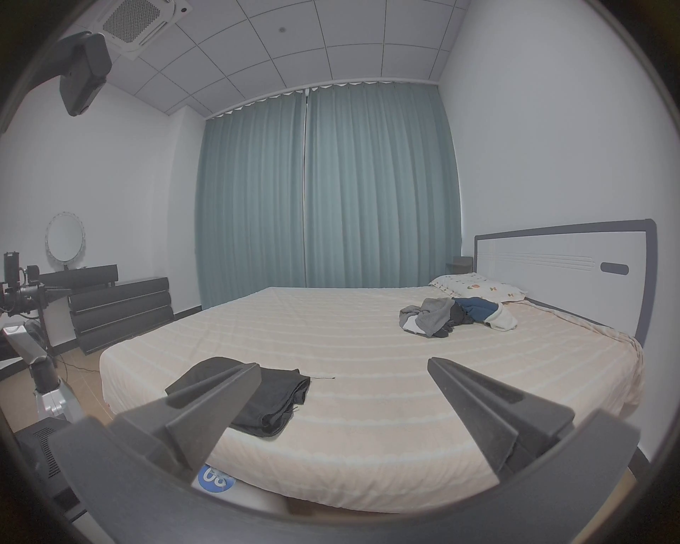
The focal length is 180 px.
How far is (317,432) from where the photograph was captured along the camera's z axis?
0.873 ft

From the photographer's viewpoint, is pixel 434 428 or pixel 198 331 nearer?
pixel 434 428

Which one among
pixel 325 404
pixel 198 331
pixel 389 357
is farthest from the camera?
pixel 198 331

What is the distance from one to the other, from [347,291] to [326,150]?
1.550 metres

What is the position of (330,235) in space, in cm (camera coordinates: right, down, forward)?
(-9.8, -38.7, 192.1)

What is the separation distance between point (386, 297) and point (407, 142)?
170.9cm

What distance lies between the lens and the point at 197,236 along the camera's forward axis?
212.9 centimetres

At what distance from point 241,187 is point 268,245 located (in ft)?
2.738

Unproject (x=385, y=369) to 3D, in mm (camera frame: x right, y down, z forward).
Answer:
(127, 265, 461)

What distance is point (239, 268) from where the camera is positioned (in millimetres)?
2096

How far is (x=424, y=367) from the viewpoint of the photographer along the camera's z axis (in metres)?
0.447

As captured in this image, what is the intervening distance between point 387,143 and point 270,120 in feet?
4.901

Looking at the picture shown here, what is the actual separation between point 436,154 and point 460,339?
1994 mm

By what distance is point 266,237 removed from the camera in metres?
2.010

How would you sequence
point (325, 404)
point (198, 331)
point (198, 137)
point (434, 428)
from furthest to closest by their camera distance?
1. point (198, 137)
2. point (198, 331)
3. point (325, 404)
4. point (434, 428)

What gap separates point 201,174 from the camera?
202.9 cm

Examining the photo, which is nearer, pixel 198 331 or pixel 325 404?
pixel 325 404

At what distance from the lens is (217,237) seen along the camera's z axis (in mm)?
2093

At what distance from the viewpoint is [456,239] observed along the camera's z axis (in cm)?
177.0

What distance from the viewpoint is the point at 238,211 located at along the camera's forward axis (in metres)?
2.018

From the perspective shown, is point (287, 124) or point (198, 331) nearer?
point (198, 331)

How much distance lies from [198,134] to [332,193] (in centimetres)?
232.4

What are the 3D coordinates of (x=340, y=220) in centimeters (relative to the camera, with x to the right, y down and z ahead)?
(1.0, -54.0, 188.7)
